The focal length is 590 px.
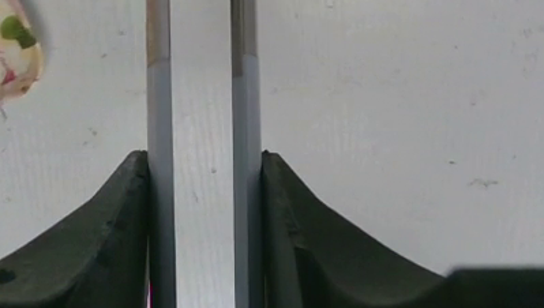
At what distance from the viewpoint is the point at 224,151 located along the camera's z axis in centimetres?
35.2

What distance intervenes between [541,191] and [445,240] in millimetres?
64

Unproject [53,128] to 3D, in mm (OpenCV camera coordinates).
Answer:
(-129, -15, 338)

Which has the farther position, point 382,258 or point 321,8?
point 321,8

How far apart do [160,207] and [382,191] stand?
25.9 cm

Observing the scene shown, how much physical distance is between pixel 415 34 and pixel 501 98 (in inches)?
2.56

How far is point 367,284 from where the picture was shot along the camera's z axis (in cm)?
7.2

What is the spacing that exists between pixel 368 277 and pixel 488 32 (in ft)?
0.959

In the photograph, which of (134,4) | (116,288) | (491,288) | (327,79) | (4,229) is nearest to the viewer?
(491,288)

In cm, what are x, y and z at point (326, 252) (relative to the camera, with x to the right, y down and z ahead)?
(0.7, 1.4, 8.6)

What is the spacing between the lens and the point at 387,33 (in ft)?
1.081

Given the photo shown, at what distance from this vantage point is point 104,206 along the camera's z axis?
0.341ft

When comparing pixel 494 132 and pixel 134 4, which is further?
pixel 494 132

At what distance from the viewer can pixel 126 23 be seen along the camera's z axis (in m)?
0.315

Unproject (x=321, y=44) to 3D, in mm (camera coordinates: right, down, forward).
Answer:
(27, -62, 329)

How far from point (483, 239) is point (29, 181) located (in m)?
0.284

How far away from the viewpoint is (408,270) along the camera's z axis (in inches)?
3.20

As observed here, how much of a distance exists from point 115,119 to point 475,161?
0.706 ft

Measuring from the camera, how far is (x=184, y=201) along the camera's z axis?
1.192 ft

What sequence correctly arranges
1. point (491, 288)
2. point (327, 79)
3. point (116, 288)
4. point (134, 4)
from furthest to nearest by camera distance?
point (327, 79) > point (134, 4) > point (116, 288) > point (491, 288)

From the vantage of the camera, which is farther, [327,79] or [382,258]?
[327,79]

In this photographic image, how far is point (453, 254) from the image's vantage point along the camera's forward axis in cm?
39.2

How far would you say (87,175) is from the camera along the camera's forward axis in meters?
0.351
